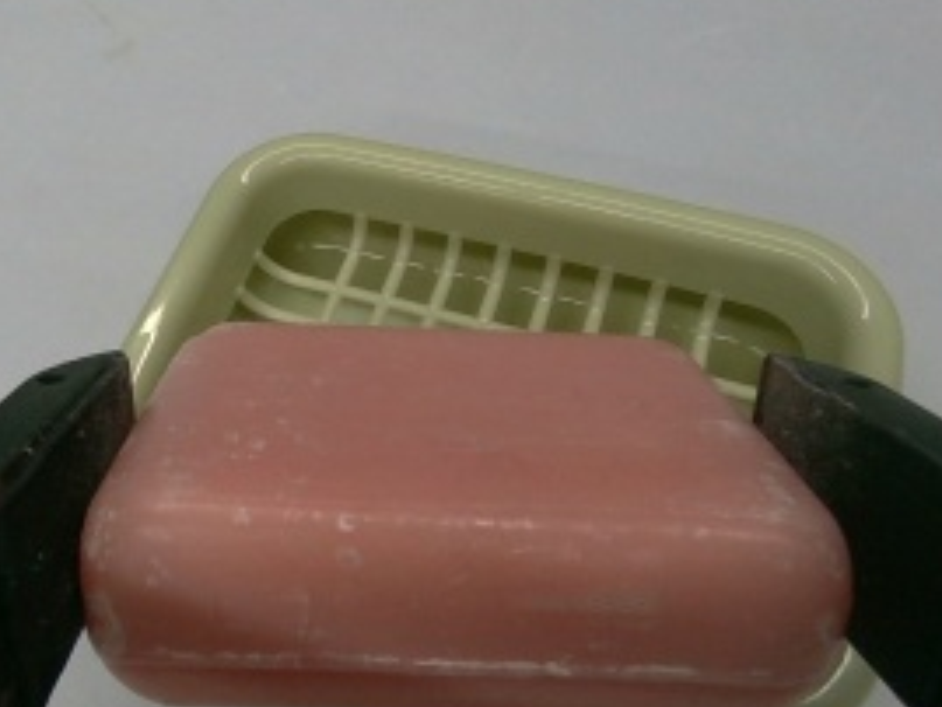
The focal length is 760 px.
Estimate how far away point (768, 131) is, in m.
0.181
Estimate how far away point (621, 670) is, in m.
0.070
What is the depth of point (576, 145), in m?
0.185
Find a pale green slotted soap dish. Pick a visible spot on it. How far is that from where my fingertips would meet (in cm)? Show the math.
Where the fingertips would meet: at (436, 425), depth: about 11.2 cm
Pale green slotted soap dish: at (355, 232), depth: about 15.6 cm
Forward = object depth - fingertip depth = 15.6 - 11.2 = 4.4 cm
Right of the fingertips: about -1.3 cm
Down from the fingertips: about -3.6 cm
Distance = sqrt(forward^2 + right^2 + down^2) = sqrt(4.4^2 + (-1.3)^2 + (-3.6)^2) = 5.8 cm
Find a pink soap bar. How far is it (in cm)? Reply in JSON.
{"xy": [435, 523], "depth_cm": 7.0}
